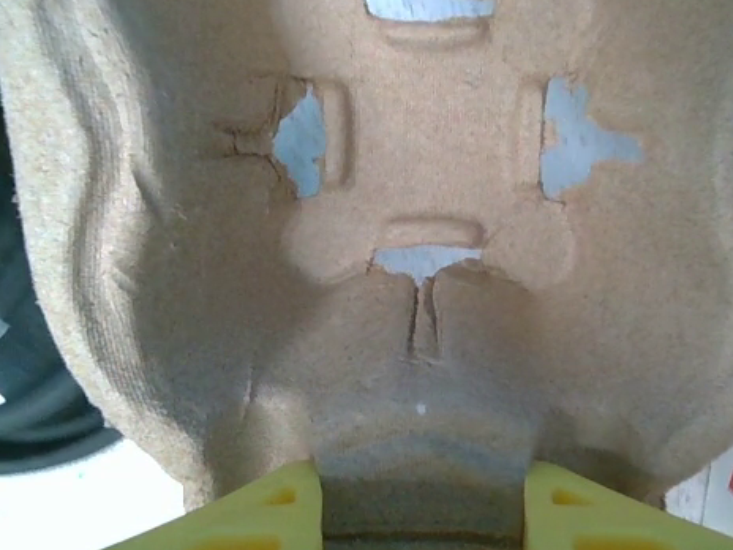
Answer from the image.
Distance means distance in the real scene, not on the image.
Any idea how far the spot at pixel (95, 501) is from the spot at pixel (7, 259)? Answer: 0.150 meters
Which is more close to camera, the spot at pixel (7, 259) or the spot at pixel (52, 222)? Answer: The spot at pixel (52, 222)
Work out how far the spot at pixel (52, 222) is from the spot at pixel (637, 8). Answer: 0.084 meters
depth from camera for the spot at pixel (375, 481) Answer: 0.086 meters
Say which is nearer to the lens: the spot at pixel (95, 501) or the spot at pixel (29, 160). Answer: The spot at pixel (29, 160)
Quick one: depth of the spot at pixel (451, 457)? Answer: 0.085 meters
